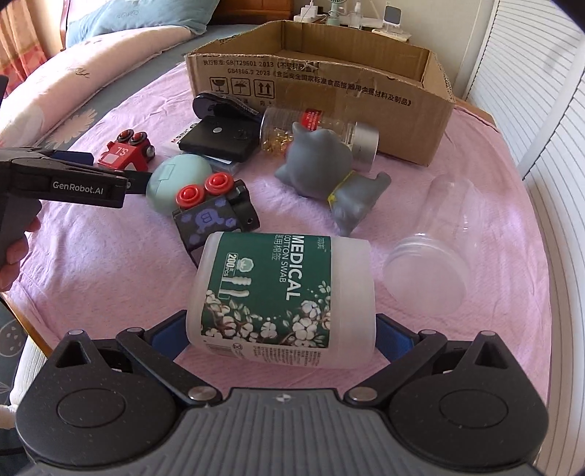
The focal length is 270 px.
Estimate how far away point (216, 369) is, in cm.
13.5
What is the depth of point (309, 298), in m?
0.115
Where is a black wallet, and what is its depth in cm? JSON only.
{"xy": [219, 137], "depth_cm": 21.5}
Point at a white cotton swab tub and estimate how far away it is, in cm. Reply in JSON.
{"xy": [281, 297], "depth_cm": 11.6}
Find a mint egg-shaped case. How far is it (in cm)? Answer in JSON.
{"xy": [175, 179], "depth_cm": 18.3}
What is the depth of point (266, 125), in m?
0.198
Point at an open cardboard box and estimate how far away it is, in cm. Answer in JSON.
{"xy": [322, 78], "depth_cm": 19.0}
